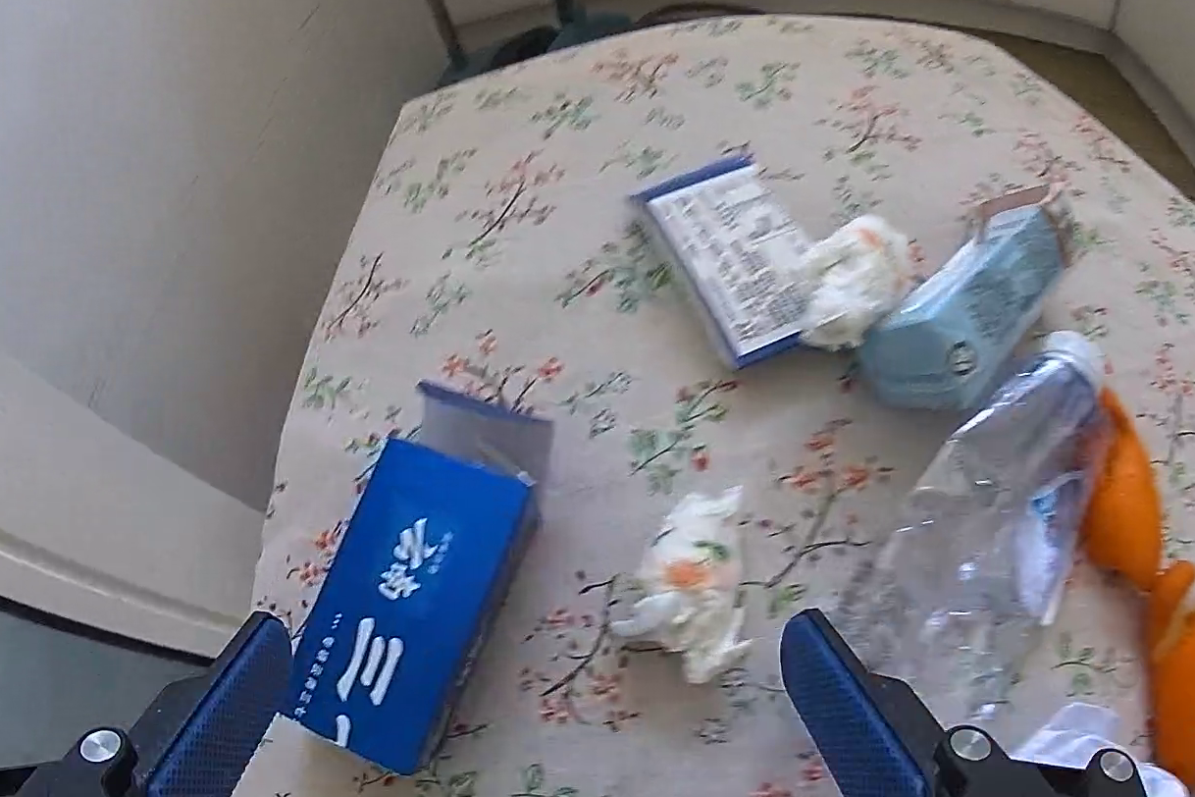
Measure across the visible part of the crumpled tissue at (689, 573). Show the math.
Physical size ≈ 3.4 cm
Edge pixels: (644, 553), (740, 597)
Size in pixels = sqrt((740 - 644)^2 + (597 - 553)^2) = 106 px
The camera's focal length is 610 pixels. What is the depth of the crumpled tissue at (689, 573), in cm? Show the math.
Distance from the camera = focal length * physical size / size in pixels = 610 * 3.4 / 106 = 19.6 cm
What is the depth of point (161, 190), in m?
0.343
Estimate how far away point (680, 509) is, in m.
0.202
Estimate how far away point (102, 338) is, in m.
0.307
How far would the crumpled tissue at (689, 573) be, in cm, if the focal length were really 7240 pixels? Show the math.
Distance from the camera = focal length * physical size / size in pixels = 7240 * 3.4 / 106 = 232.2 cm
